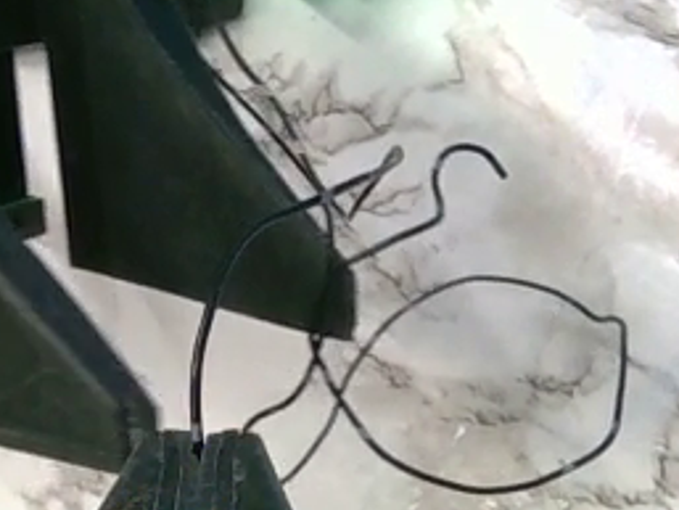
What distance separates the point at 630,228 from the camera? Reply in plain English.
About 29.6 cm.
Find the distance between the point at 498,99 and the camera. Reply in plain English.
Somewhere near 32.3 cm.
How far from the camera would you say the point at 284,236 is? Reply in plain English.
19.5 cm or so.
